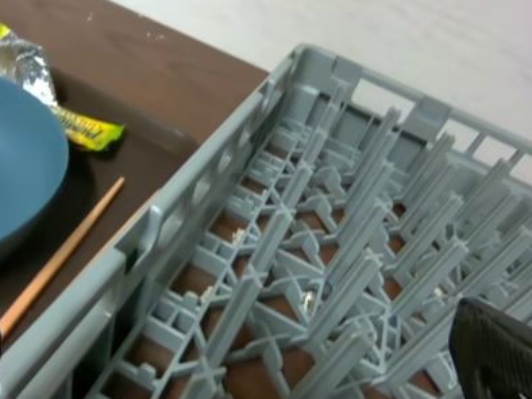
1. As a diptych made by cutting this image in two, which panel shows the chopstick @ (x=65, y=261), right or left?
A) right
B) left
B
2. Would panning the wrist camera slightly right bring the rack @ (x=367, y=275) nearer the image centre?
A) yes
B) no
A
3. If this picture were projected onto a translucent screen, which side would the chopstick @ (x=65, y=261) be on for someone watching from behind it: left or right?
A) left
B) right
B
